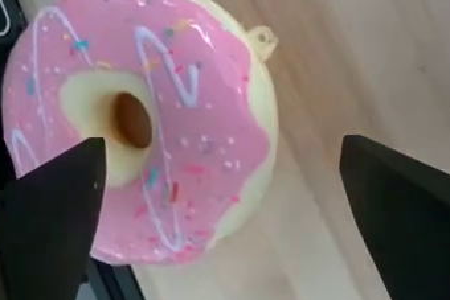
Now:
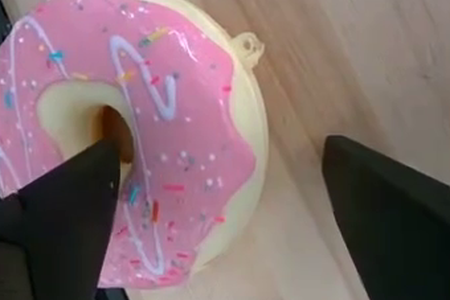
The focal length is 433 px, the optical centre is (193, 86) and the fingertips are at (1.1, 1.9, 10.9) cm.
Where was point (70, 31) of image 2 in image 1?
[95, 21]
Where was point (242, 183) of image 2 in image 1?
[257, 165]
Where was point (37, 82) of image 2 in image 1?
[60, 69]
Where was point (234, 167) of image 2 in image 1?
[251, 150]
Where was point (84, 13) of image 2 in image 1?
[109, 5]
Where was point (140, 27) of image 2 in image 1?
[165, 18]
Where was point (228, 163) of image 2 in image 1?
[245, 147]
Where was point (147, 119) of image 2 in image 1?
[169, 105]
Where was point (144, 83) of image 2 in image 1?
[168, 72]
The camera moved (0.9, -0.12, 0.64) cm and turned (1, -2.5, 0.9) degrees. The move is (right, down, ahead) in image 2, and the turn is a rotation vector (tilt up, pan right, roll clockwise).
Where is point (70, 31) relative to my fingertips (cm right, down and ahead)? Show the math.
In image 1: (95, 21)
Lens distortion: small
With the camera's turn undone = (95, 21) rotated by (-1, 2.5, -0.9) degrees = (114, 31)
Shift in x = 114 - 70 = 44 px
Pixels from centre = 114 - 193 = -79 px
Depth = (focal length * move right - pixels from centre * move ahead) / shift = (433 * 0.9 - (-79) * 0.64) / 44 = (389.7 - (-50.56)) / 44 = 440.26 / 44 = 10.0 cm
Right of the camera = (x - centre x) * depth / focal length = (70 - 193) * 10.0 / 433 = -2.8 cm
Down from the camera = (y - centre y) * depth / focal length = (31 - 86) * 10.0 / 433 = -1.3 cm
From the fingertips = (right, down, depth) - fingertips = (-2.8, -1.3, 10.0) - (1.1, 1.9, 10.9) = (-3.9, -3.2, -0.9) cm
Would closing now pinch that exact spot? no
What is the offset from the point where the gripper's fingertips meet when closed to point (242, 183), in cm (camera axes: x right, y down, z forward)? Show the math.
In image 1: (257, 165)
Lens distortion: small
With the camera's turn undone = (257, 165) rotated by (-1, 2.5, -0.9) degrees = (278, 172)
Shift in x = 278 - 242 = 36 px
Pixels from centre = 278 - 193 = 85 px
Depth = (focal length * move right - pixels from centre * move ahead) / shift = (433 * 0.9 - 85 * 0.64) / 36 = (389.7 - 54.4) / 36 = 335.3 / 36 = 9.3 cm
Right of the camera = (x - centre x) * depth / focal length = (242 - 193) * 9.3 / 433 = 1.1 cm
Down from the camera = (y - centre y) * depth / focal length = (183 - 86) * 9.3 / 433 = 2.1 cm
From the fingertips = (right, down, depth) - fingertips = (1.1, 2.1, 9.3) - (1.1, 1.9, 10.9) = (0.0, 0.2, -1.6) cm
Would closing now pinch that exact spot? yes
